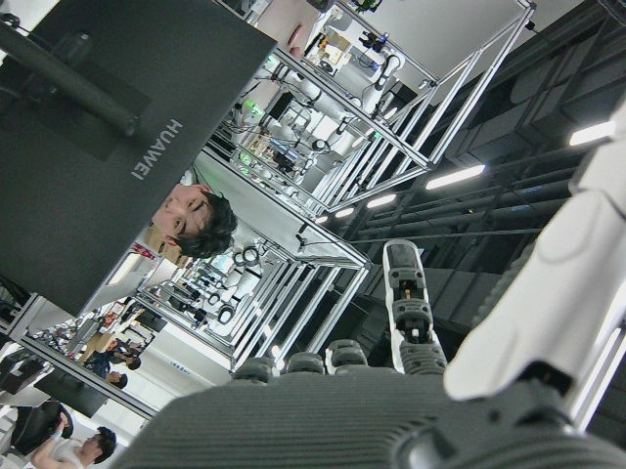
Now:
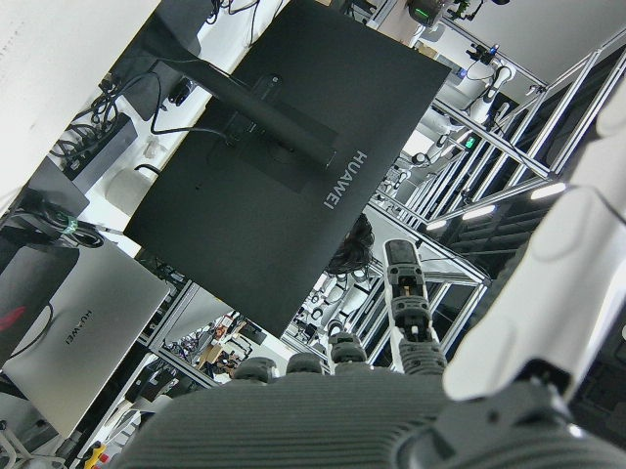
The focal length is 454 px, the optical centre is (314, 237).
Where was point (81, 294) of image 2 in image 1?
out of view
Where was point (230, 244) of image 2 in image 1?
[22, 215]
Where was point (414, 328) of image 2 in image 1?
on the gripper
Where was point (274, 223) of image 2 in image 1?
[74, 193]
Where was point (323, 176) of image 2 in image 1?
[131, 144]
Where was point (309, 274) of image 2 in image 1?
[112, 248]
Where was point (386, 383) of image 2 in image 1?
on the gripper
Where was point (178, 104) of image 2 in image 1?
out of view
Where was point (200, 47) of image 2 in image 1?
out of view
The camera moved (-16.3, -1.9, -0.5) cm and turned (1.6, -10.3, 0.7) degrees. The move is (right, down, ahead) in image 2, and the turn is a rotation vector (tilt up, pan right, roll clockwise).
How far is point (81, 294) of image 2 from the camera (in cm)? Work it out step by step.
Match in image 1: out of view, so can't triangulate
Depth by eye ≈ 83.4 cm
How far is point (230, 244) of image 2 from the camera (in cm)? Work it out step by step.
Match in image 1: (22, 215)
Lens distortion: small
Corrected for the turn = (22, 215) rotated by (-1.6, 10.3, -0.7) degrees = (126, 232)
Disparity in x = 126 - 230 = -104 px
Pixels from centre = 126 - 314 = -188 px
Depth = (focal length × move right - pixels from centre × move ahead) / disparity = (454 × (-16.3) - (-188) × (-0.5)) / (-104) = (-7400.2 - 94) / (-104) = -7494.2 / (-104) = 72.1 cm
